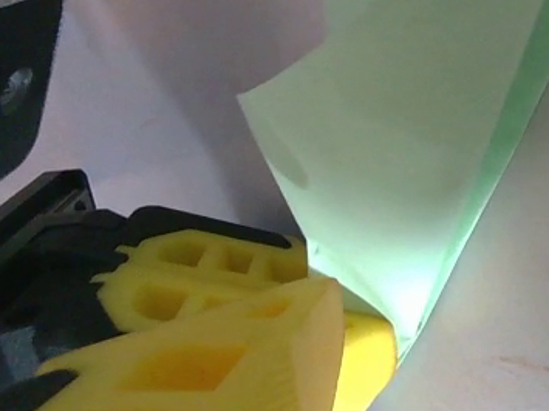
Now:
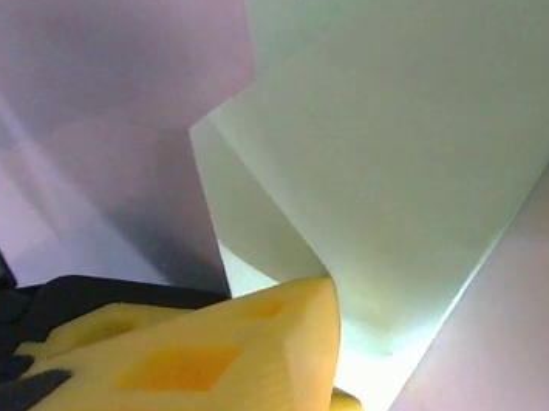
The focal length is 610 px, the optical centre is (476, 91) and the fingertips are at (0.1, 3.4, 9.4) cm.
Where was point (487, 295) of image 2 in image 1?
[503, 217]
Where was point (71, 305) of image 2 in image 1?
[156, 226]
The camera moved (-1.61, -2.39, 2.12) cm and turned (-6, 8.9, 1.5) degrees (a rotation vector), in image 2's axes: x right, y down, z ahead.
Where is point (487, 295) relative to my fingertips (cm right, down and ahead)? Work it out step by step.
In image 1: (503, 217)
Lens distortion: small
Without the rotation = (503, 217) rotated by (6, -8.9, -1.5) degrees = (411, 152)
Disparity in y = 152 - 295 = -143 px
Pixels from centre = 152 - 91 = 61 px
Depth = (focal length * move down - pixels from centre * move ahead) / disparity = (610 * (-2.39) - 61 * 2.12) / (-143) = (-1457.9 - 129.32) / (-143) = -1587.22 / (-143) = 11.1 cm
Right of the camera = (x - centre x) * depth / focal length = (487 - 476) * 11.1 / 610 = 0.2 cm
Down from the camera = (y - centre y) * depth / focal length = (295 - 91) * 11.1 / 610 = 3.7 cm
Offset = (right, down, depth) - fingertips = (0.2, 3.7, 11.1) - (0.1, 3.4, 9.4) = (0.1, 0.3, 1.7) cm
Is that point where the fingertips would close? maybe
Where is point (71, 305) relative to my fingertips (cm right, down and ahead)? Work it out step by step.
In image 1: (156, 226)
Lens distortion: small
Without the rotation = (156, 226) rotated by (6, -8.9, -1.5) degrees = (35, 181)
Disparity in y = 181 - 305 = -124 px
Pixels from centre = 181 - 91 = 90 px
Depth = (focal length * move down - pixels from centre * move ahead) / disparity = (610 * (-2.39) - 90 * 2.12) / (-124) = (-1457.9 - 190.8) / (-124) = -1648.7 / (-124) = 13.3 cm
Right of the camera = (x - centre x) * depth / focal length = (71 - 476) * 13.3 / 610 = -8.8 cm
Down from the camera = (y - centre y) * depth / focal length = (305 - 91) * 13.3 / 610 = 4.7 cm
Offset = (right, down, depth) - fingertips = (-8.8, 4.7, 13.3) - (0.1, 3.4, 9.4) = (-8.9, 1.3, 3.9) cm
Is that point where the fingertips would close? no
